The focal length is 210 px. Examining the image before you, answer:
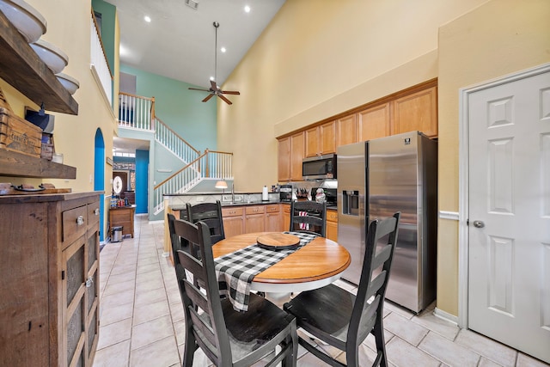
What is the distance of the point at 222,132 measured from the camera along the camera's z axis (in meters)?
8.45

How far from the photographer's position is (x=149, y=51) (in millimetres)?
6621

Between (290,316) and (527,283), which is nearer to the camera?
(290,316)

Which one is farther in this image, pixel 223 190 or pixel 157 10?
pixel 223 190

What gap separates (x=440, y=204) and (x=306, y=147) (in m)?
2.45

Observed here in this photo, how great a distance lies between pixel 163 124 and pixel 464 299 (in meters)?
8.35

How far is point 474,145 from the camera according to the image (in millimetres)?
1776

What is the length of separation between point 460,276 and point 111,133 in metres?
6.79

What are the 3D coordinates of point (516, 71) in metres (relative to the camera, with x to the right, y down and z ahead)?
(1.81, -0.84, 1.56)

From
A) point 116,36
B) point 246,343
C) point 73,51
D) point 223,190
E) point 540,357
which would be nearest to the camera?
point 246,343

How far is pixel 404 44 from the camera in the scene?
271cm

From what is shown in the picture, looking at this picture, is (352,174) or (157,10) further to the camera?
(157,10)

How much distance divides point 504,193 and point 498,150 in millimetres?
343

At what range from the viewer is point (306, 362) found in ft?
4.75

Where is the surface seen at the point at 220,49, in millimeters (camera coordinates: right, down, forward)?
(-1662, -4083, 6348)

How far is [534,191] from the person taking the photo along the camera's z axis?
1515 millimetres

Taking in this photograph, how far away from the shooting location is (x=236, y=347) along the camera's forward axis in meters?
0.98

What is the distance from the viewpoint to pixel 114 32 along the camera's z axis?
500cm

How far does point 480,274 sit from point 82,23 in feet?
17.1

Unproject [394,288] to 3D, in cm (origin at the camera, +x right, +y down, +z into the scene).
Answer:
(125, 110, 218)

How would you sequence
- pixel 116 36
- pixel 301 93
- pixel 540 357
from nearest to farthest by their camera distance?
pixel 540 357, pixel 301 93, pixel 116 36

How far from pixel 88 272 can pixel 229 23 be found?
6.17m

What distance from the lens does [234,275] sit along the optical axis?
1.06m
